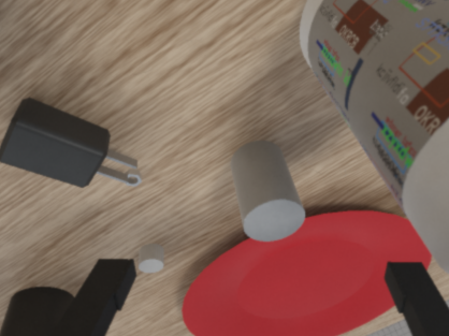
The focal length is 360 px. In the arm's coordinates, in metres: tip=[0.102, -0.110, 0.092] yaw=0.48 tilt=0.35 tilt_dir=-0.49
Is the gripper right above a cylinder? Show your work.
Cylinder: pixel (265, 192)
Spot straight below the gripper: (231, 141)
Error right in the picture ≈ 0.012 m
Error up in the picture ≈ -0.002 m
Picture right, in the arm's axes = (cos(yaw), sin(yaw)) = (cos(0.48), sin(0.48)) = (0.887, 0.462)
Picture up, in the arm's axes = (-sin(yaw), cos(yaw)) = (-0.462, 0.887)
Move = error right × picture right + error up × picture up = 0.012 × (0.887, 0.462) + (-0.002) × (-0.462, 0.887) = (0.012, 0.004) m
Target = tip + move = (0.102, -0.110) + (0.012, 0.004) = (0.114, -0.106) m
Length of the move = √(0.012² + 0.004²) = 0.013 m
Lined up (within 0.02 m)? 0.013 < 0.02, so yes
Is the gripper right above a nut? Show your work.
Nut: pixel (133, 174)
Spot straight below the gripper: (231, 141)
Error right in the picture ≈ -0.061 m
Error up in the picture ≈ -0.013 m
Picture right, in the arm's axes = (cos(yaw), sin(yaw)) = (cos(0.48), sin(0.48)) = (0.887, 0.462)
Picture up, in the arm's axes = (-sin(yaw), cos(yaw)) = (-0.462, 0.887)
Move = error right × picture right + error up × picture up = -0.061 × (0.887, 0.462) + (-0.013) × (-0.462, 0.887) = (-0.048, -0.040) m
Target = tip + move = (0.102, -0.110) + (-0.048, -0.040) = (0.054, -0.150) m
Length of the move = √((-0.048)² + (-0.040)²) = 0.062 m
Lined up (within 0.02 m)? 0.062 ≥ 0.02, so no
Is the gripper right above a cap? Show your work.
Cap: pixel (151, 258)
Spot straight below the gripper: (231, 141)
Error right in the picture ≈ -0.066 m
Error up in the picture ≈ -0.090 m
Picture right, in the arm's axes = (cos(yaw), sin(yaw)) = (cos(0.48), sin(0.48)) = (0.887, 0.462)
Picture up, in the arm's axes = (-sin(yaw), cos(yaw)) = (-0.462, 0.887)
Move = error right × picture right + error up × picture up = -0.066 × (0.887, 0.462) + (-0.090) × (-0.462, 0.887) = (-0.017, -0.110) m
Target = tip + move = (0.102, -0.110) + (-0.017, -0.110) = (0.085, -0.220) m
Length of the move = √((-0.017)² + (-0.110)²) = 0.111 m
Lined up (within 0.02 m)? 0.111 ≥ 0.02, so no
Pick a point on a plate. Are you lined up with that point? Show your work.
Plate: pixel (301, 282)
Spot straight below the gripper: (231, 141)
Error right in the picture ≈ 0.060 m
Error up in the picture ≈ -0.182 m
Picture right, in the arm's axes = (cos(yaw), sin(yaw)) = (cos(0.48), sin(0.48)) = (0.887, 0.462)
Picture up, in the arm's axes = (-sin(yaw), cos(yaw)) = (-0.462, 0.887)
Move = error right × picture right + error up × picture up = 0.060 × (0.887, 0.462) + (-0.182) × (-0.462, 0.887) = (0.137, -0.134) m
Target = tip + move = (0.102, -0.110) + (0.137, -0.134) = (0.239, -0.244) m
Length of the move = √(0.137² + (-0.134)²) = 0.192 m
Lined up (within 0.02 m)? 0.192 ≥ 0.02, so no
